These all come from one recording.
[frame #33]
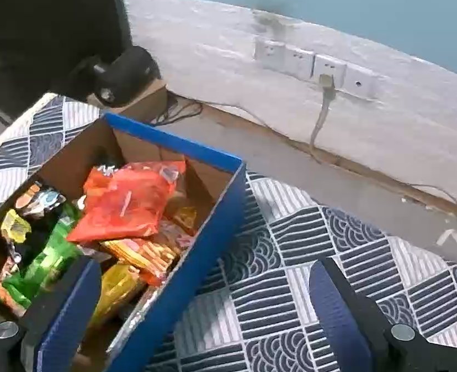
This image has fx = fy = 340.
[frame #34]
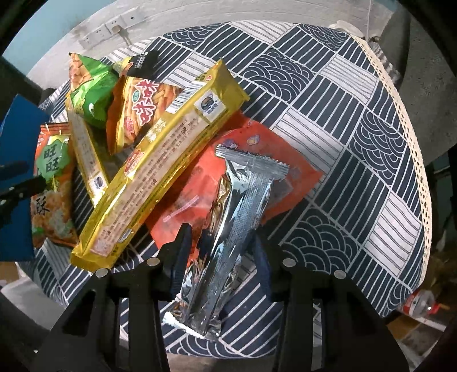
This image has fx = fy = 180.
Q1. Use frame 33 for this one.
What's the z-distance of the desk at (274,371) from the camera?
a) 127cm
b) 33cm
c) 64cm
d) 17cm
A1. b

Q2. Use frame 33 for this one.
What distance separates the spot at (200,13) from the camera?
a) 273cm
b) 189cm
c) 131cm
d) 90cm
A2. d

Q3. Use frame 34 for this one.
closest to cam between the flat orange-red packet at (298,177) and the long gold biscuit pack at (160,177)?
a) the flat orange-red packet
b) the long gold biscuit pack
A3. b

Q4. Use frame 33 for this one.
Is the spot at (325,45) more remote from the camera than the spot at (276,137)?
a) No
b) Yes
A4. a

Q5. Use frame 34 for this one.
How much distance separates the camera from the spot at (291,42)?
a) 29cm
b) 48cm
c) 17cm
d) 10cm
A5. c

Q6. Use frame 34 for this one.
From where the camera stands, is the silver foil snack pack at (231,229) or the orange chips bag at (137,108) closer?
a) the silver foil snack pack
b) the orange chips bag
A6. a

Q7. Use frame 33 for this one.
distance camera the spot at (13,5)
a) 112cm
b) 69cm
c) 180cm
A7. b

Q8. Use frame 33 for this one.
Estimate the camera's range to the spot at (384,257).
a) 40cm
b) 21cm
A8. a

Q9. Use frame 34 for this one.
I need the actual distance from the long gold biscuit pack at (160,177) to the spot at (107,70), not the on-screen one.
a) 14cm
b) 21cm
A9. a

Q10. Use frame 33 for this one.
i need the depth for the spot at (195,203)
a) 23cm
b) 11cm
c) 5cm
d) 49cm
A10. d

